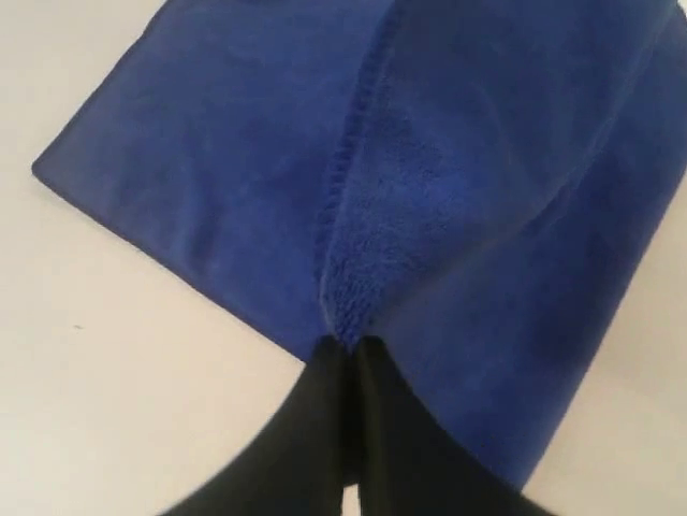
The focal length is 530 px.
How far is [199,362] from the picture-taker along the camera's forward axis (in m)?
0.344

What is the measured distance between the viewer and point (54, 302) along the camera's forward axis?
37.2 cm

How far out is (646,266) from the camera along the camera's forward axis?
32.1 centimetres

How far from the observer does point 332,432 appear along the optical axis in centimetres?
7.9

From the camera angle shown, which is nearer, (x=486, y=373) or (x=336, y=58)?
(x=486, y=373)

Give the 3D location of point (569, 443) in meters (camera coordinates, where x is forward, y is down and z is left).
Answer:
(0.294, 0.115, -0.125)

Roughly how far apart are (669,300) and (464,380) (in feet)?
0.430

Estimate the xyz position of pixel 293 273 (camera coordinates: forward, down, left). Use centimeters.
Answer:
(34.5, 2.6, 3.1)

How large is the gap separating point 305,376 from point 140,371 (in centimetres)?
28.8

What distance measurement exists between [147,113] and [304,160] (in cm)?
13.1

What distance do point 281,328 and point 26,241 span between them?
20.6 centimetres

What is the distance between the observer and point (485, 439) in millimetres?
290

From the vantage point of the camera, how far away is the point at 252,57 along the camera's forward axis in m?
0.400

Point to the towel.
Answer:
(450, 195)

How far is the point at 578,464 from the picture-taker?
28.9 centimetres

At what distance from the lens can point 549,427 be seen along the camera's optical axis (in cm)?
29.4

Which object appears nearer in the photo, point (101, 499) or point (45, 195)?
point (101, 499)
